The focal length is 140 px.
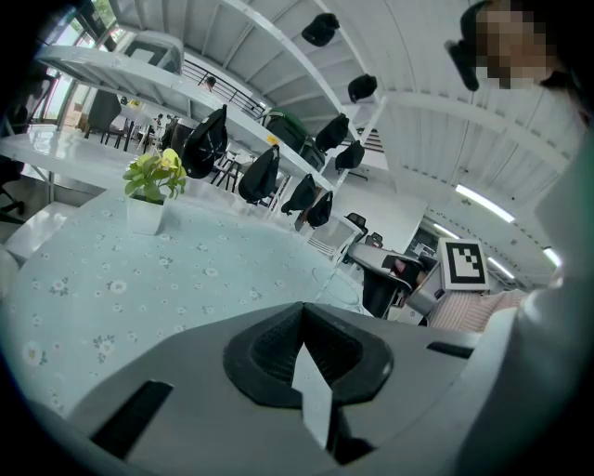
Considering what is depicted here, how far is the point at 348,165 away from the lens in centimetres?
85.1

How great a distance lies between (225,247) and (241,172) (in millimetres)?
2180

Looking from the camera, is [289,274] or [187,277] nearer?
[187,277]

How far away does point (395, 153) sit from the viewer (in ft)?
7.970

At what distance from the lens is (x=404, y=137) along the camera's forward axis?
75.79 inches

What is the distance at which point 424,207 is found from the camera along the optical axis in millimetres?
3355

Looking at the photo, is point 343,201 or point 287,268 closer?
point 287,268

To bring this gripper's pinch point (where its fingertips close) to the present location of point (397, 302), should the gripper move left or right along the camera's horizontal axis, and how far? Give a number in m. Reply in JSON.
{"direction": "right", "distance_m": 0.149}

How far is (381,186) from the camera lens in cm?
404.3

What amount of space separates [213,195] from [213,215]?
35.9cm

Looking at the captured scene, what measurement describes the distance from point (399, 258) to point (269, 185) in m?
0.562

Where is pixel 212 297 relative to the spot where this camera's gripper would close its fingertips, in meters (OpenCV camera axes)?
(-0.135, 0.035, 0.066)

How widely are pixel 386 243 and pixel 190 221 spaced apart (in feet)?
15.222

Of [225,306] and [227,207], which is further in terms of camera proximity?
[227,207]

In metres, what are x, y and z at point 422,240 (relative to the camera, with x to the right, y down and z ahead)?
(4.704, 0.154, 4.301)

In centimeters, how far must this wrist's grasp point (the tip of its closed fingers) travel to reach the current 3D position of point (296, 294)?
19.8

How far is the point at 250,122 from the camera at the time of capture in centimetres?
44.3

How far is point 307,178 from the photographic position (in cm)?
72.6

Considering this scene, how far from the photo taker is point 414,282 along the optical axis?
15.9 centimetres

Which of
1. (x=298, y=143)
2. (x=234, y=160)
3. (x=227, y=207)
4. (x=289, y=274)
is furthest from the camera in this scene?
(x=234, y=160)

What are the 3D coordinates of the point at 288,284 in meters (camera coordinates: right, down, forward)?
(-0.024, 0.112, 0.311)

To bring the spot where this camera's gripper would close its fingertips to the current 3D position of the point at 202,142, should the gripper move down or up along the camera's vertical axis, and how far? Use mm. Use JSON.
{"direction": "up", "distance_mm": 361}

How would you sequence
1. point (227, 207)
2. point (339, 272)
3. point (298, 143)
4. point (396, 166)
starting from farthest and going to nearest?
point (396, 166), point (298, 143), point (227, 207), point (339, 272)

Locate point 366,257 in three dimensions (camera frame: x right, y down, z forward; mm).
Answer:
(102, 32, 199)

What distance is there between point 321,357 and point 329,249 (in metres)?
1.259

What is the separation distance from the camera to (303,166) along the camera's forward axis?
2.328 ft

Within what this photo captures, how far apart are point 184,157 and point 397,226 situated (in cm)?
478.6
